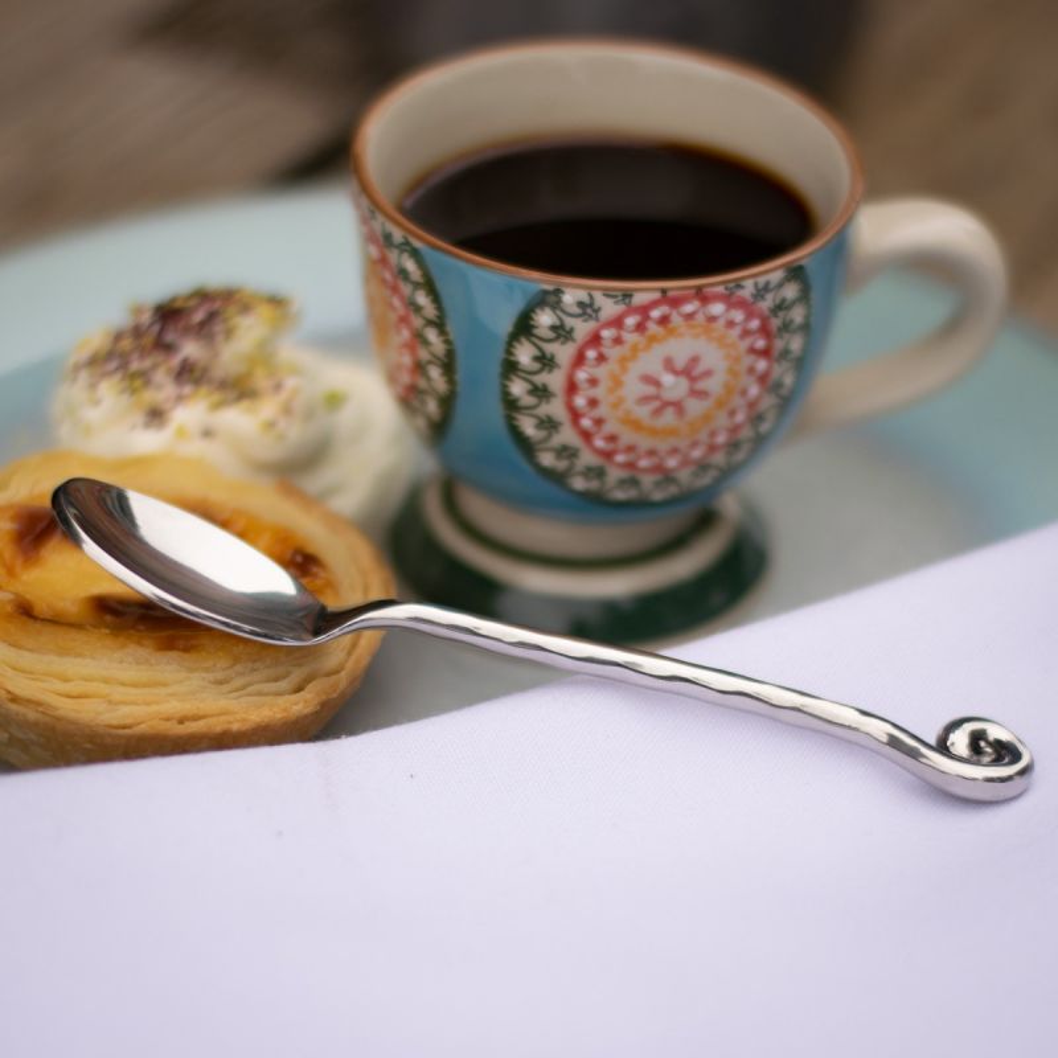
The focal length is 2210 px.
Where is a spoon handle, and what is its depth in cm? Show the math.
Location: (940, 766)
Edge pixels: (337, 618), (1030, 771)
Span in the image = √((1030 - 337)² + (771 - 618)²) = 710 px
True span ≈ 10.3 cm
Depth = focal length × true span / span in the image = 2210 × 10.3 / 710 = 32.1 cm
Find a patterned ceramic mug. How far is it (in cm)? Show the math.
Location: (627, 359)
Edge pixels: (400, 528), (849, 142)
Span in the image = √((849 - 400)² + (528 - 142)²) = 592 px
True span ≈ 10.2 cm
Depth = focal length × true span / span in the image = 2210 × 10.2 / 592 = 38.1 cm
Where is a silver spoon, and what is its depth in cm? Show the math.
Location: (296, 616)
Edge pixels: (65, 530), (1030, 769)
Span in the image = √((1030 - 65)² + (769 - 530)²) = 994 px
True span ≈ 14.9 cm
Depth = focal length × true span / span in the image = 2210 × 14.9 / 994 = 33.1 cm
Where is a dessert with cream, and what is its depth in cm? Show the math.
Location: (238, 401)
Edge pixels: (74, 353), (413, 451)
Span in the image = √((413 - 74)² + (451 - 353)²) = 353 px
True span ≈ 6.2 cm
Depth = focal length × true span / span in the image = 2210 × 6.2 / 353 = 38.8 cm
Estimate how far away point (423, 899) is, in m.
0.304
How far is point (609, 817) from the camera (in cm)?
31.1
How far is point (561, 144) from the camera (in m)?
0.406
